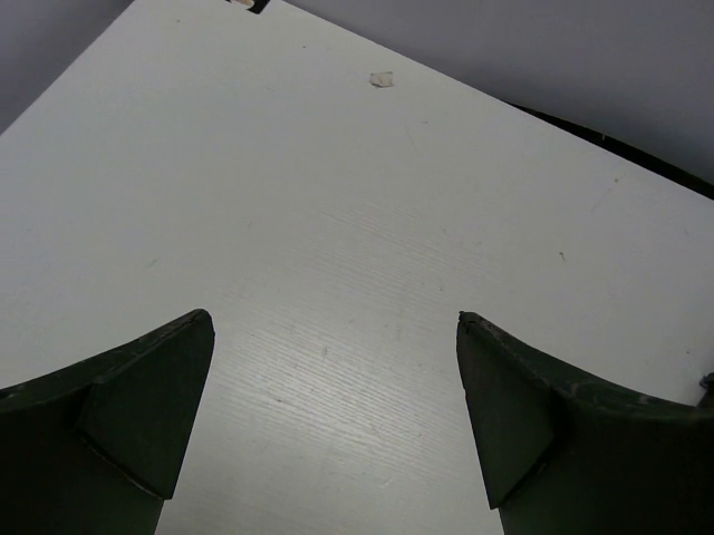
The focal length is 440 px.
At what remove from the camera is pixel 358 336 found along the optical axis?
36.0 centimetres

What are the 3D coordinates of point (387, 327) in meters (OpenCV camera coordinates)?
(0.033, 0.046, 0.368)

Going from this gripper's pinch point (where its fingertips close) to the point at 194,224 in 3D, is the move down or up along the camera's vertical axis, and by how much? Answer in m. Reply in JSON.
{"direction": "up", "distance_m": 0.057}

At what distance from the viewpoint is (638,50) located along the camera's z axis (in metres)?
0.447

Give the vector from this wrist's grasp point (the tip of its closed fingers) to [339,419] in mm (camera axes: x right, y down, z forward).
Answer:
(-1, 95, 181)

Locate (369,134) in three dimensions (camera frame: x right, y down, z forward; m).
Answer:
(0.022, -0.140, 0.447)

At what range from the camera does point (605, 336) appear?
410mm

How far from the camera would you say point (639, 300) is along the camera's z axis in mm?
436

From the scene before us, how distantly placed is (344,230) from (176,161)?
162 millimetres

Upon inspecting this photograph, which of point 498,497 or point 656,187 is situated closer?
point 498,497

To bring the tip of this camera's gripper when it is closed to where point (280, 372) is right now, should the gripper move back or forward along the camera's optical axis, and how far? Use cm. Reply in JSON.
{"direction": "forward", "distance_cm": 18.6}

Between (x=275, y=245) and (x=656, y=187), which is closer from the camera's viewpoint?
(x=275, y=245)

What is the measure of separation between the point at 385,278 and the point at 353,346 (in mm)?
69

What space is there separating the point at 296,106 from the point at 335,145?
2.33 inches

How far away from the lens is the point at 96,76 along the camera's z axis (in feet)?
1.334

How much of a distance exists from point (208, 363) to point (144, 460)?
4.8cm

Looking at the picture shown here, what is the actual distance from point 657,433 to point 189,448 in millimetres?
308

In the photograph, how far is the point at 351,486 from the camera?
0.314m

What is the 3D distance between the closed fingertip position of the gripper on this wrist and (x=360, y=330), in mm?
216

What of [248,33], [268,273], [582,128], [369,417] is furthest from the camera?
[582,128]

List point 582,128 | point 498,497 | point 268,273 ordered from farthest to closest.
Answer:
point 582,128 > point 268,273 > point 498,497

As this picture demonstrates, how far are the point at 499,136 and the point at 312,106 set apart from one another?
208mm

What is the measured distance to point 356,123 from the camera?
1.472ft

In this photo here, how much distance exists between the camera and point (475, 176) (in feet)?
1.489

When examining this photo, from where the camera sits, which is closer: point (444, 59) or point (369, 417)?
point (369, 417)

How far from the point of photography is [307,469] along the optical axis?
1.024 feet

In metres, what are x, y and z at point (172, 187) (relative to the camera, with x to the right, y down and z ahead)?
(-0.152, -0.073, 0.378)
